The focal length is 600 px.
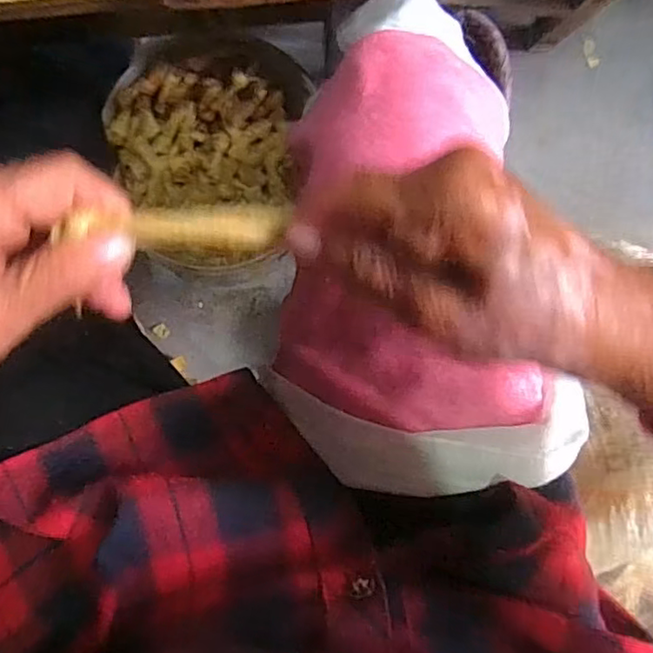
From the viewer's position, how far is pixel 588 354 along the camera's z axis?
0.201 metres

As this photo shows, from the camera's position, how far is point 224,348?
2.860ft

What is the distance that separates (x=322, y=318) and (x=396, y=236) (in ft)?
0.660

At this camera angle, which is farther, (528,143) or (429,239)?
(528,143)

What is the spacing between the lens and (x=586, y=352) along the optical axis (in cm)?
20.0

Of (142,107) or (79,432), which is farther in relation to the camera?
(142,107)

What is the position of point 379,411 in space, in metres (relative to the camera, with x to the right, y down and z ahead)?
(0.030, 0.050, 0.362)

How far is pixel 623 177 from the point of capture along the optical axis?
868mm

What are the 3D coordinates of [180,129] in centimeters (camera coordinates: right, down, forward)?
(-15.7, -20.9, 63.0)

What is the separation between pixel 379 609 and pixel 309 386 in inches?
5.71

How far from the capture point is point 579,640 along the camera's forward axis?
329 millimetres

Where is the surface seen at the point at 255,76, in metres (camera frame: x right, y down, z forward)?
(-0.075, -0.257, 0.617)

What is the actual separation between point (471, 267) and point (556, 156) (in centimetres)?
74.6

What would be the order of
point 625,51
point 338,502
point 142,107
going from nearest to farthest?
point 338,502 → point 142,107 → point 625,51

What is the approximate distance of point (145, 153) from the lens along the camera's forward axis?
24.52 inches

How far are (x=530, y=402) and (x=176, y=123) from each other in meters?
0.452

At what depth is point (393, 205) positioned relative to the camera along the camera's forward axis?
0.612 feet

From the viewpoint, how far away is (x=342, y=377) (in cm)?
37.8

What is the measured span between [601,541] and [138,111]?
64.5cm

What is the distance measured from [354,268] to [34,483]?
25.9 centimetres

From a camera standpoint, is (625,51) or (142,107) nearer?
(142,107)

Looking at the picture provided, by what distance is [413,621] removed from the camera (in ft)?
0.973

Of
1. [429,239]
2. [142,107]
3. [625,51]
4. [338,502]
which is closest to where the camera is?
[429,239]
